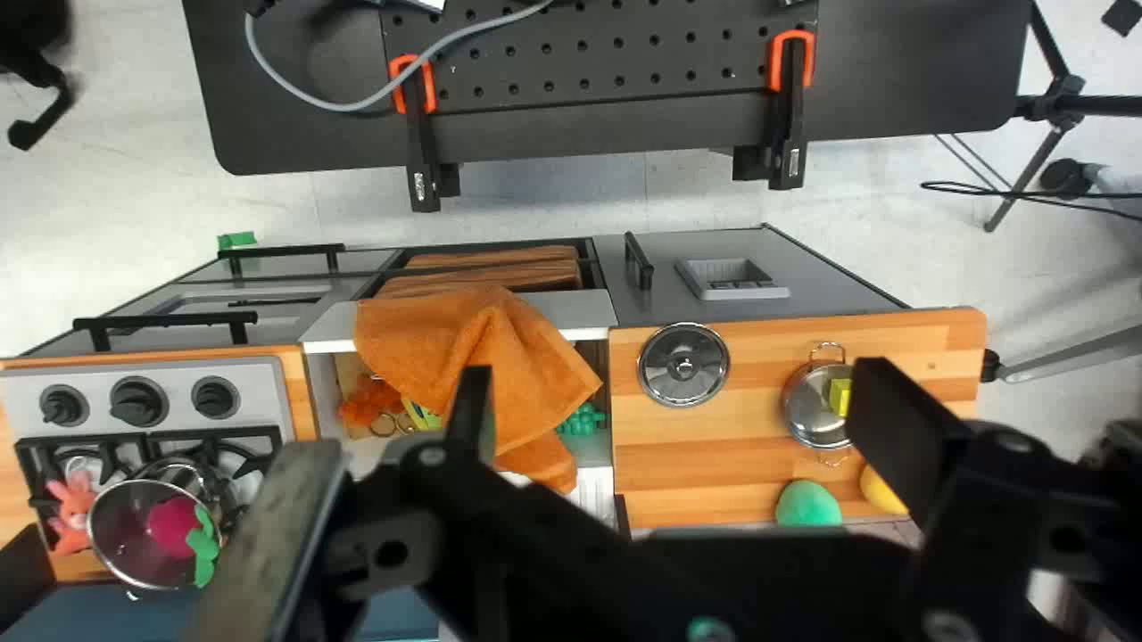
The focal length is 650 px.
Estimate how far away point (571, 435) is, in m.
0.784
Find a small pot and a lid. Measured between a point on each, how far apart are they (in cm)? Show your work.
Small pot: at (815, 424), depth ≈ 75.3 cm
Lid: at (683, 359), depth ≈ 72.6 cm
Gap in the image plane ≈ 17.3 cm
Depth gap = 75.3 − 72.6 = 2.7 cm
Straight-line distance = √(gap in the image plane² + depth gap²) = √(17.3² + 2.7²) = 17.5 cm
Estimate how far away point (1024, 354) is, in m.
1.487
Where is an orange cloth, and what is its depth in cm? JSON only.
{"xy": [438, 333], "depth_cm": 70.4}
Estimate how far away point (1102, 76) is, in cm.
127.3
